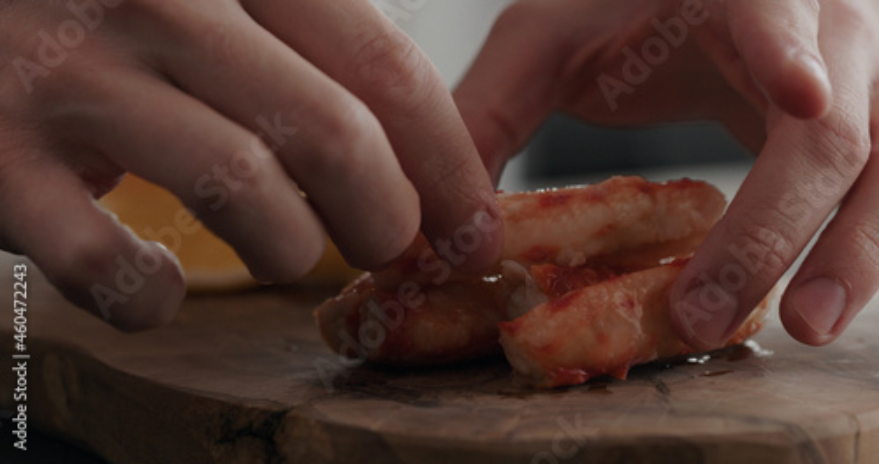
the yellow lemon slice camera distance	13.6 inches
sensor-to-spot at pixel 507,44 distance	14.0 inches
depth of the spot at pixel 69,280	8.7 inches
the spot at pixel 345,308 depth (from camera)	10.7 inches
